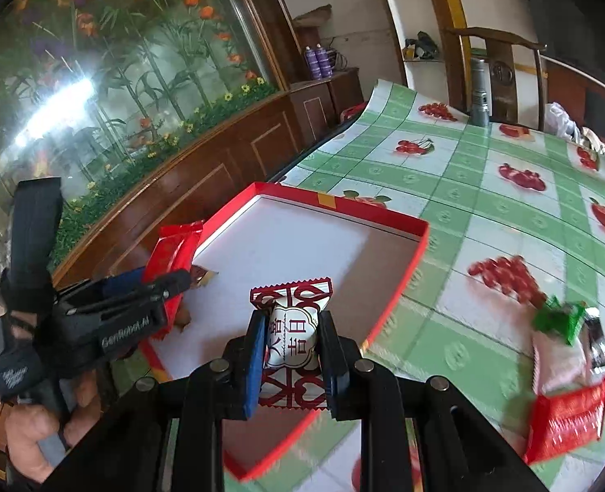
(1) Tell me the distance from the viewpoint to the point at 237,413.
Options: 28.5 centimeters | 2.9 centimeters | 6.3 centimeters | 13.4 centimeters
Solution: 6.3 centimeters
(2) From where this photo was taken, how far away is the white candy seen at 292,337?
Options: 10.5 centimeters | 17.7 centimeters | 29.7 centimeters | 6.3 centimeters
Solution: 10.5 centimeters
(3) Checking: how far is the point at 145,165 from my camera right now?
Options: 80.7 centimeters | 29.9 centimeters | 132.5 centimeters | 49.1 centimeters
Solution: 80.7 centimeters
(4) What's the depth of the point at 429,159 in this frame?
Options: 21.6 centimeters | 34.4 centimeters
Solution: 34.4 centimeters
(5) between the point at 390,231 and the point at 247,197 which is further from camera
Options: the point at 390,231 | the point at 247,197
Solution: the point at 247,197
(6) Distance from camera: which is greater, the point at 268,302 or the point at 354,205?
Options: the point at 268,302 | the point at 354,205
Solution: the point at 354,205
